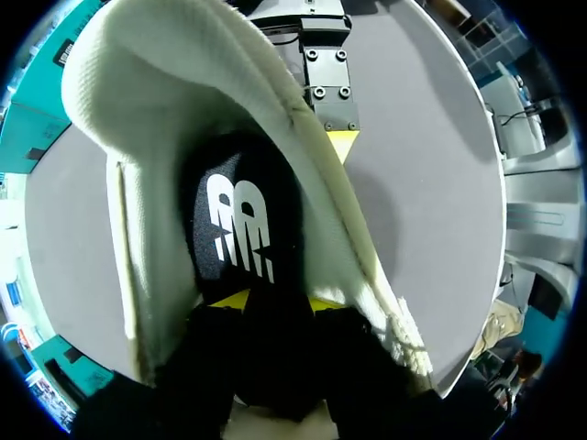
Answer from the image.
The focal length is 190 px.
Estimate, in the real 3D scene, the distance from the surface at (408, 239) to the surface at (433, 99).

~15.6 centimeters

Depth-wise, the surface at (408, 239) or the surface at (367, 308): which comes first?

the surface at (367, 308)

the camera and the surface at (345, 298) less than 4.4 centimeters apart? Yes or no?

no

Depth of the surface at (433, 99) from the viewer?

~13.3 centimeters

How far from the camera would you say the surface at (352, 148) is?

~13.2 centimeters

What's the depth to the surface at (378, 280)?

~6.8 centimeters

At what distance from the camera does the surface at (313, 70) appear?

~6.9 centimeters

